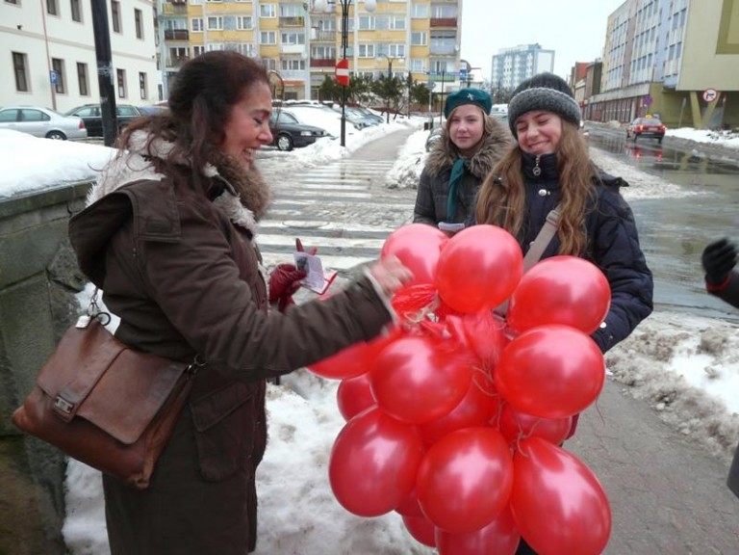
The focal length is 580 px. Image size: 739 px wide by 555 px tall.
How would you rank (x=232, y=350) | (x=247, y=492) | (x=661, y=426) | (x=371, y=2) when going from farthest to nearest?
(x=371, y=2) → (x=661, y=426) → (x=247, y=492) → (x=232, y=350)

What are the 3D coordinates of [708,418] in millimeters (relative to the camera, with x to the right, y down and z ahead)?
(2029, 843, 3475)

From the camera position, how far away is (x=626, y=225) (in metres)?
2.11

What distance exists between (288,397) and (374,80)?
2206 inches

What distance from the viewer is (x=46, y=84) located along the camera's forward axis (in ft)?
100

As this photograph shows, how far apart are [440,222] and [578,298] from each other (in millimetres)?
1968

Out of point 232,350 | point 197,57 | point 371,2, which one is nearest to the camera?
point 232,350

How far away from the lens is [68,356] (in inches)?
60.2

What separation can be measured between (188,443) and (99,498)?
3.63 ft

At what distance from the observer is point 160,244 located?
1.34m

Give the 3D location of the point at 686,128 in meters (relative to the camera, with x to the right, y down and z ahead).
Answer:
(24.43, -11.45, 44.75)

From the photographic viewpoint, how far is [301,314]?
4.57 ft

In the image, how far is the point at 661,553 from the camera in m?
2.56

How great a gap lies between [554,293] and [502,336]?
0.76 ft

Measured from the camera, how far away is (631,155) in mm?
24531

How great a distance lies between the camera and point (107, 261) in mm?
1494

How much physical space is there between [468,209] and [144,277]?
2406 mm

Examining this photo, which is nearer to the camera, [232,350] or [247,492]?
[232,350]

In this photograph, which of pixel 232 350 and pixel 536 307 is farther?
pixel 536 307

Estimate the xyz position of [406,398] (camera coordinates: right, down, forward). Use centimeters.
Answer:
(10, 32, 156)

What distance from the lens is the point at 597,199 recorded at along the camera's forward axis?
6.86ft

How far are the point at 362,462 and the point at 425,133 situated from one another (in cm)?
2584

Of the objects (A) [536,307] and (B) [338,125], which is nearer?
(A) [536,307]
